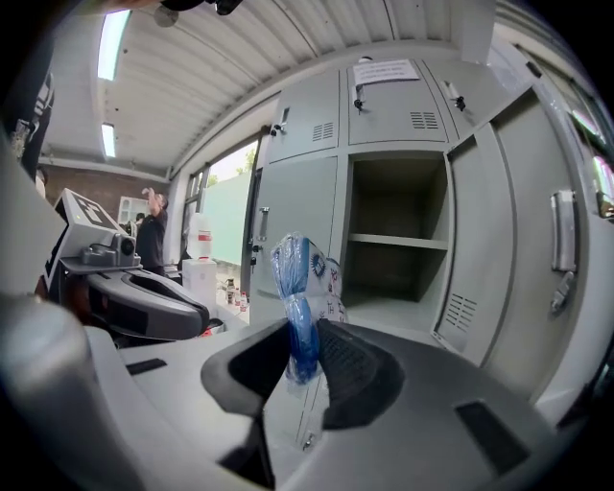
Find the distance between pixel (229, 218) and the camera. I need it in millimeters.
Estimated at 1900 millimeters.
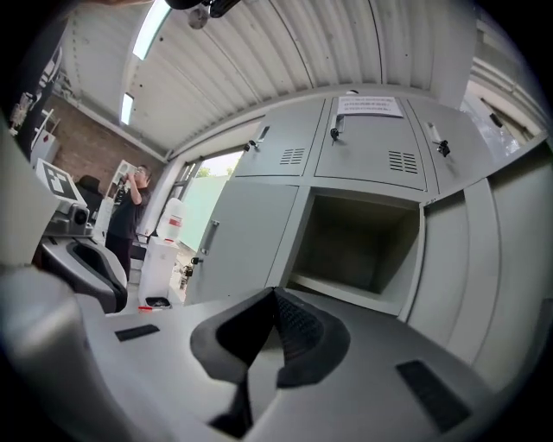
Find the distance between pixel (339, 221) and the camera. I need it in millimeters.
Estimated at 488 millimeters.
